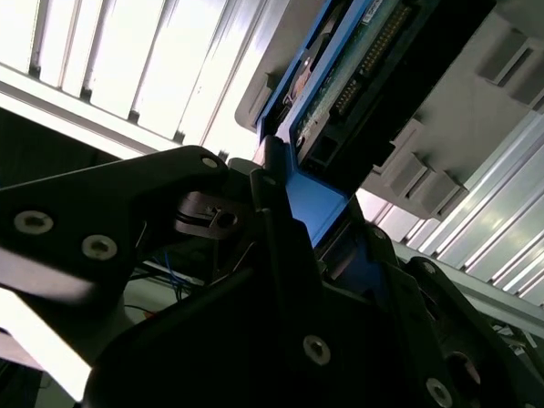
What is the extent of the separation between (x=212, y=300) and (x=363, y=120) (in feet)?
0.24

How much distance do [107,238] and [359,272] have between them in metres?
0.07

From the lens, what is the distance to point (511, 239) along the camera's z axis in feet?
1.17

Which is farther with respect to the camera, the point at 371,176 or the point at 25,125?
the point at 25,125

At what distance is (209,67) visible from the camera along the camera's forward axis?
27.9 cm

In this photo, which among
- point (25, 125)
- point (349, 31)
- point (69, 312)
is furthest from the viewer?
point (25, 125)

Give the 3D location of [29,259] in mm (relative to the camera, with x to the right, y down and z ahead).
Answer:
(-41, 9, 61)

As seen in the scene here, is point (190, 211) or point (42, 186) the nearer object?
point (42, 186)

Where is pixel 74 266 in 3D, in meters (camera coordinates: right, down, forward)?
(-0.034, 0.011, 0.063)

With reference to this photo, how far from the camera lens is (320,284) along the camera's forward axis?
0.08 meters

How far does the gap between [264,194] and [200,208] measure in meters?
0.02

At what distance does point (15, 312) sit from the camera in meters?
0.07

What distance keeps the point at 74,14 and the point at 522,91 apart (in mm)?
339

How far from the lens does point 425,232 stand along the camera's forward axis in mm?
353

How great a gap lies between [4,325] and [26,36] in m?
0.28

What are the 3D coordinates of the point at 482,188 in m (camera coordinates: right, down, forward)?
(0.195, -0.014, 0.329)

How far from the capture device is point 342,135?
11.9 centimetres

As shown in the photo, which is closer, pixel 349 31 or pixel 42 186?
pixel 42 186

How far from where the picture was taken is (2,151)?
1221 millimetres

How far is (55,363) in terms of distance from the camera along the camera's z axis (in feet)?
0.21

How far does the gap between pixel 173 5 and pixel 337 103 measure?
0.20 m

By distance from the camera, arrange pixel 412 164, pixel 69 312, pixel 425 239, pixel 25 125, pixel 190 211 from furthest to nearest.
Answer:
pixel 25 125
pixel 425 239
pixel 412 164
pixel 190 211
pixel 69 312

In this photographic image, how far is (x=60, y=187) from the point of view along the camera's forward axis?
7.7 centimetres
